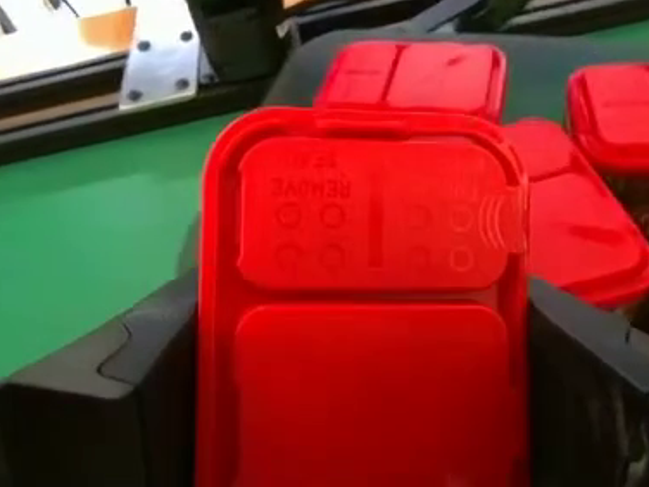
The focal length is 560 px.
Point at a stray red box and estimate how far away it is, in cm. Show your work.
Position in the image: (361, 270)
Edges: (201, 297), (525, 297)
Size in pixels = 525 - 201 = 324 px
True size ≈ 4.5 cm
Distance = focal length · true size / size in pixels = 560 · 4.5 / 324 = 7.8 cm
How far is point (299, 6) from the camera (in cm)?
33.7
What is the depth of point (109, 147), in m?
0.34
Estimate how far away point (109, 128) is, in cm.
34.2
